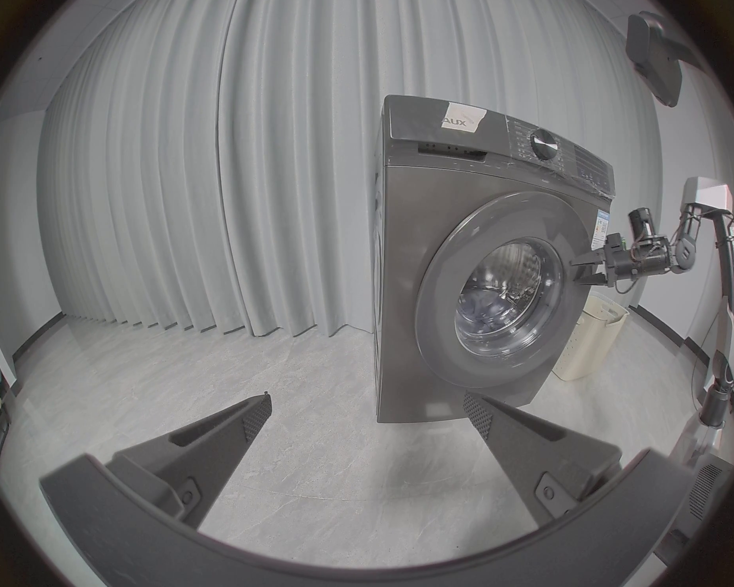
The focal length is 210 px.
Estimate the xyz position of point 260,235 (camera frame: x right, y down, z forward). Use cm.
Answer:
(-49.0, -26.9, 85.3)

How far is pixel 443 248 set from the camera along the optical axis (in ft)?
1.084

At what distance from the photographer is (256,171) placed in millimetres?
705

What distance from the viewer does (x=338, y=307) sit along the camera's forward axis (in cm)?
103.1

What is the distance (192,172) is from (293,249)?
619mm

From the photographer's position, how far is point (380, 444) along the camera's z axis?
54.7 cm

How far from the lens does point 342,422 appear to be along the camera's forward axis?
0.617 meters

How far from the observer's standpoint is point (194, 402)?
610 mm

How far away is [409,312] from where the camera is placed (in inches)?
16.08

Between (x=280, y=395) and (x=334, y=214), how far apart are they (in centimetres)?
77.8

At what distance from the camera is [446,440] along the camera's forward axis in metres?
0.543

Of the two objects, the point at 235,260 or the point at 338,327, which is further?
the point at 338,327

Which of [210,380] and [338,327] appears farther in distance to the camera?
[338,327]

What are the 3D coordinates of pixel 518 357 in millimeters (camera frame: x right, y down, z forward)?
(425, 181, 479)

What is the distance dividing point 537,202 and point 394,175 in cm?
29.0

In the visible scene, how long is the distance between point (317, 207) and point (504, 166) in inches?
26.50

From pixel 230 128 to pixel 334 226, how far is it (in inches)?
24.93

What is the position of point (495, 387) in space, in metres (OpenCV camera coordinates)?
(0.394, 0.286, 0.529)

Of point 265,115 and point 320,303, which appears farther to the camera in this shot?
point 320,303

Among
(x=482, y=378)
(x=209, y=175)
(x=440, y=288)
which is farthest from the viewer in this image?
(x=209, y=175)

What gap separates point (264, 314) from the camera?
100.5 centimetres

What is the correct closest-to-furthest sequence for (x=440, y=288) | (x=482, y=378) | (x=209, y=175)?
(x=440, y=288)
(x=482, y=378)
(x=209, y=175)

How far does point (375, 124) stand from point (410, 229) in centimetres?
62.9
